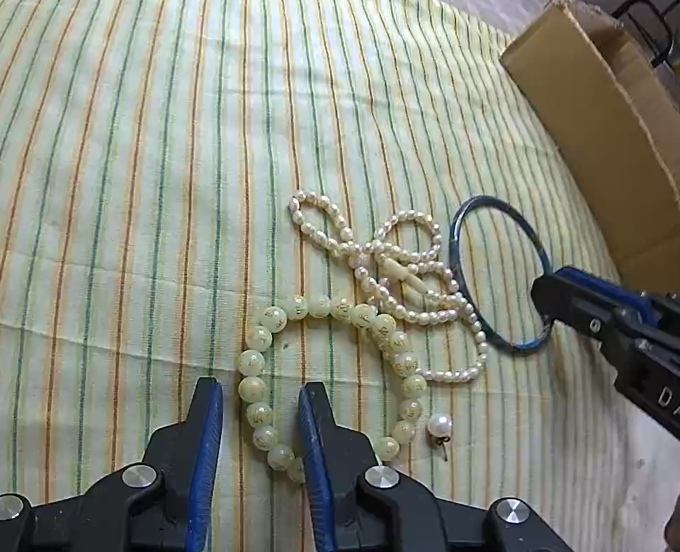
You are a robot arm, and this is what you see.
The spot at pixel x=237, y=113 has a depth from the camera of 15 cm.
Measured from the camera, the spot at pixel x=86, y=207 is 11 cm away.
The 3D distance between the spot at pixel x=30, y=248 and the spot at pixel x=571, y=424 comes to 23 cm.
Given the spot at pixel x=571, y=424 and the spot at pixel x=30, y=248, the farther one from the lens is the spot at pixel x=571, y=424.
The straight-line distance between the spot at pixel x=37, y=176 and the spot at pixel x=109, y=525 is 11 cm.
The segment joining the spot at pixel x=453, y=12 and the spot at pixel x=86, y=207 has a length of 25 cm.
